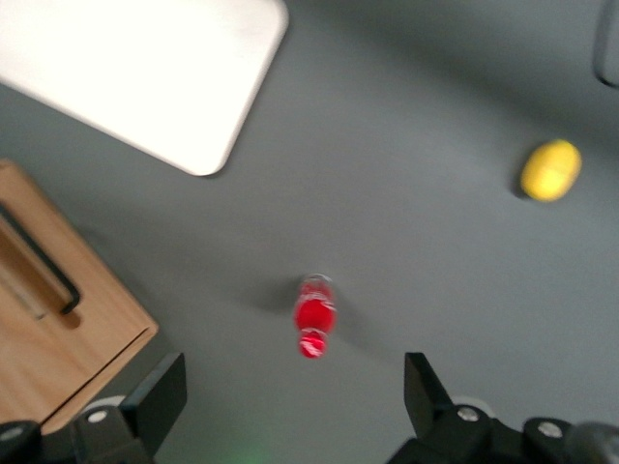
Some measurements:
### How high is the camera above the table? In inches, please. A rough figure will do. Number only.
22

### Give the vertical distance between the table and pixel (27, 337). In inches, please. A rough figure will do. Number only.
8

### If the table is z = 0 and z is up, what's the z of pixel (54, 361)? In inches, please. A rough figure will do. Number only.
7

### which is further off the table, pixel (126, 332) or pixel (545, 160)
pixel (126, 332)

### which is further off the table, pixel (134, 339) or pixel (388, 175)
pixel (134, 339)

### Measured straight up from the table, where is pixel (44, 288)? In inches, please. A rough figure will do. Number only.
5

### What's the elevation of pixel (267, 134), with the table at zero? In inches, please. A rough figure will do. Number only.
0

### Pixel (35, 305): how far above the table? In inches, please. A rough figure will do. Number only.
6

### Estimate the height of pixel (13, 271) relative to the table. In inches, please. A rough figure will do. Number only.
6

